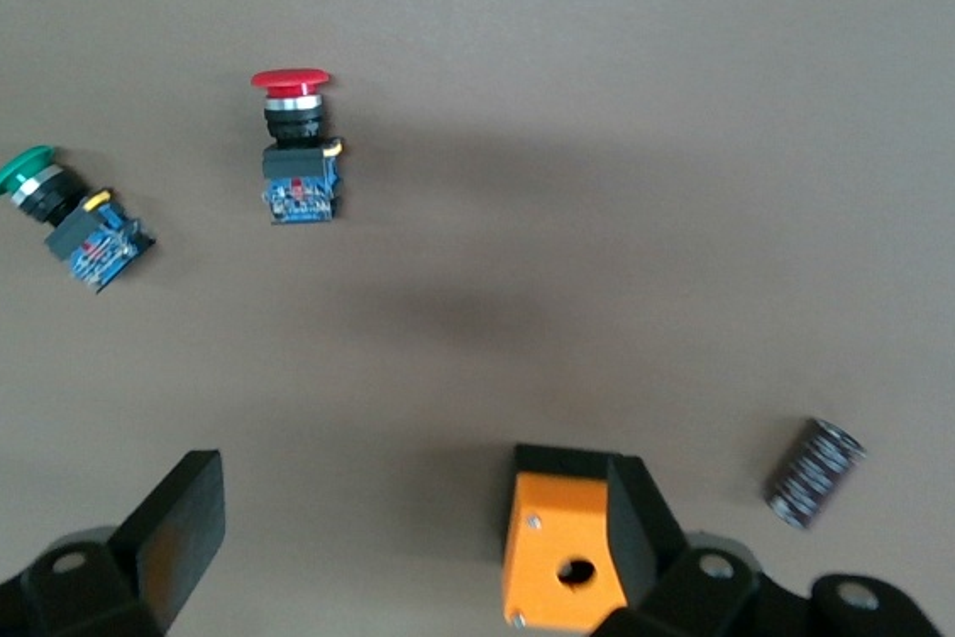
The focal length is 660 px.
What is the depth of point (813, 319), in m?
0.390
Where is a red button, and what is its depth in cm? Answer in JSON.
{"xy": [293, 144], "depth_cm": 34.2}
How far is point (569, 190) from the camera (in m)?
0.369
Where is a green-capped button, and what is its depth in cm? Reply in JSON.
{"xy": [61, 210], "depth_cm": 34.9}
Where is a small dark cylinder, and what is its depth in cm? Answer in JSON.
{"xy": [811, 471], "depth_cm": 39.2}
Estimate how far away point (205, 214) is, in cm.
37.5
